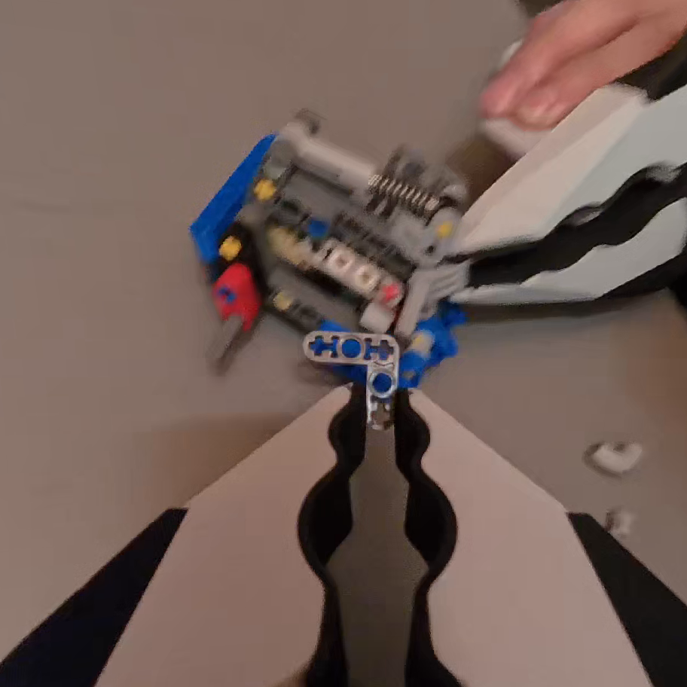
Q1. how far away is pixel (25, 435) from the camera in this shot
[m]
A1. Along the camera's viewing axis, pixel (25, 435) is 0.152 m out.

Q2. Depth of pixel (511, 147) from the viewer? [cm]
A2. Along the camera's viewing axis, pixel (511, 147) is 20.3 cm out.

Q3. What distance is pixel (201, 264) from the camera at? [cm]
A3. Looking through the camera, pixel (201, 264) is about 19.6 cm away.

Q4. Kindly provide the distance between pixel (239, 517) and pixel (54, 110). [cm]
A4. Between pixel (239, 517) and pixel (54, 110), the distance is 16.5 cm.

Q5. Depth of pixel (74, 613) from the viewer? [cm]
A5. In this image, the depth of pixel (74, 613) is roughly 7.5 cm.

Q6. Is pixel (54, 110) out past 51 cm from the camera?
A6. No.

